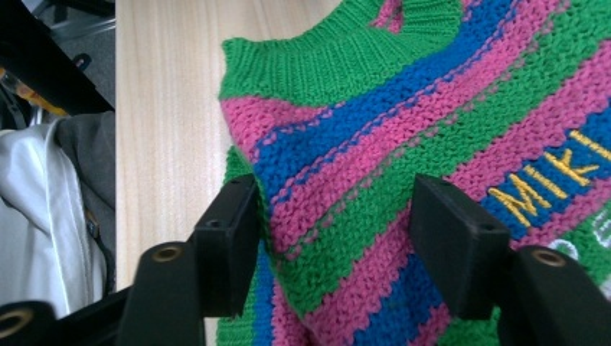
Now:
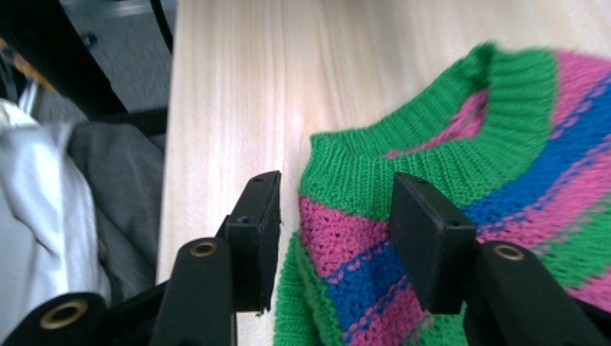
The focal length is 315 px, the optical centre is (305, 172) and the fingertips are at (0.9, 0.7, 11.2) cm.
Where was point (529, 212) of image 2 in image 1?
[438, 84]
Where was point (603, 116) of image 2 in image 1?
out of view
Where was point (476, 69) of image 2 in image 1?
out of view
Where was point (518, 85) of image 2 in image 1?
out of view
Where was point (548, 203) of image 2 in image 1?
[458, 76]
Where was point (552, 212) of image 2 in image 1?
[461, 83]
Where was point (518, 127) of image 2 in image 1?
[434, 17]
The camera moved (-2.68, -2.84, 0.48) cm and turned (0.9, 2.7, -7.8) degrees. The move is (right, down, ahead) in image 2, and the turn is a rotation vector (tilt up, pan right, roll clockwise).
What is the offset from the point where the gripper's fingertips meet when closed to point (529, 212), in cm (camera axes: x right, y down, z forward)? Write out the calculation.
Same point in image 1: (438, 84)
Lens distortion: small
Corrected for the turn = (438, 84) rotated by (-0.9, -2.7, 7.8) degrees = (430, 108)
Disparity in y = 108 - 212 = -104 px
Pixels from centre = 108 - 172 = -64 px
Depth = (focal length · move down - pixels from centre · move ahead) / disparity = (315 · (-2.84) - (-64) · 0.48) / (-104) = (-894.6 - (-30.72)) / (-104) = -863.88 / (-104) = 8.3 cm
Right of the camera = (x - centre x) · depth / focal length = (529 - 305) · 8.3 / 315 = 5.9 cm
Down from the camera = (y - centre y) · depth / focal length = (212 - 172) · 8.3 / 315 = 1.1 cm
From the fingertips = (right, down, depth) - fingertips = (5.9, 1.1, 8.3) - (0.9, 0.7, 11.2) = (5.0, 0.4, -2.9) cm
If I closed now, would that point be between the fingertips? no
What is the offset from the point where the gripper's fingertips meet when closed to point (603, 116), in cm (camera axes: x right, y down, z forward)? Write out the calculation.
Same point in image 1: out of view, so can't triangulate
Depth by eye ≈ 10.0 cm
Right of the camera = (x - centre x) · depth / focal length = (603 - 305) · 10.0 / 315 = 9.5 cm
Down from the camera = (y - centre y) · depth / focal length = (116 - 172) · 10.0 / 315 = -1.8 cm
From the fingertips = (right, down, depth) - fingertips = (9.5, -1.8, 10.0) - (0.9, 0.7, 11.2) = (8.6, -2.5, -1.2) cm
If I closed now, would that point be between the fingertips? no
